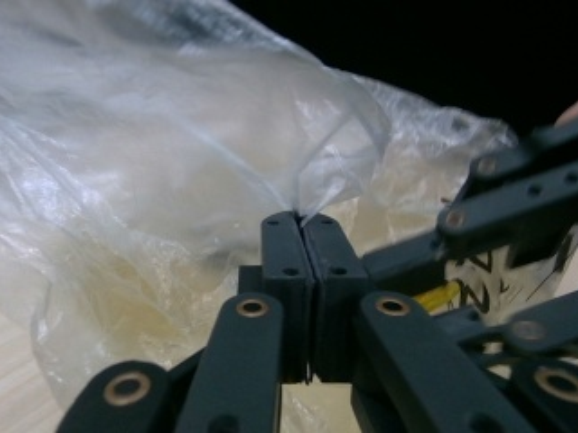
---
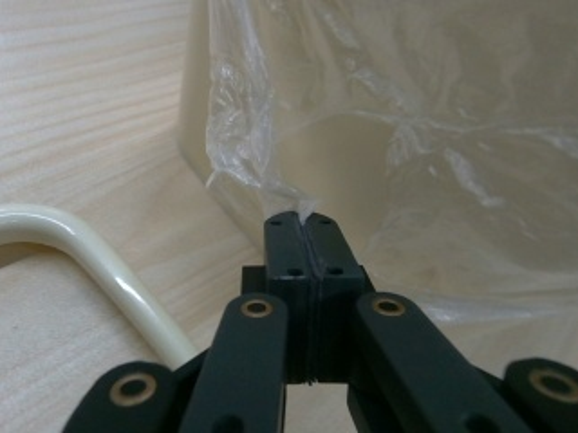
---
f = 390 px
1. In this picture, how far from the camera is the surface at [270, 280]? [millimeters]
approx. 78 mm
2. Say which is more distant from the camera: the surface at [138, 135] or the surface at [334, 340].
the surface at [138, 135]
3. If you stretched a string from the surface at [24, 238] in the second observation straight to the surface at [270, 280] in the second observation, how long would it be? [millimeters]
approx. 89 mm
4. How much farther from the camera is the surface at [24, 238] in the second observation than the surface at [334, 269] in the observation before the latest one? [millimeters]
33 mm
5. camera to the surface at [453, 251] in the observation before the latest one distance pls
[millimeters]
approx. 97 mm
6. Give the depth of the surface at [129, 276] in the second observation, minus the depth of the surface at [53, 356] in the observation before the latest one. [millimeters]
-100 mm
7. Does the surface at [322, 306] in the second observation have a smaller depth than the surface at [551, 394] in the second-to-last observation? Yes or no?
no
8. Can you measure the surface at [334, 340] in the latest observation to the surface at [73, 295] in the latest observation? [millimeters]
approx. 87 mm
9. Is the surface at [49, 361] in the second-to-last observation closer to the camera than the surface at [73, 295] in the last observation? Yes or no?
no
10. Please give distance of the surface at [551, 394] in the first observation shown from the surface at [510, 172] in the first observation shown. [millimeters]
approx. 59 mm
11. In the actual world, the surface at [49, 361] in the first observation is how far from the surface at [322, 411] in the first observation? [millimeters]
approx. 170 mm
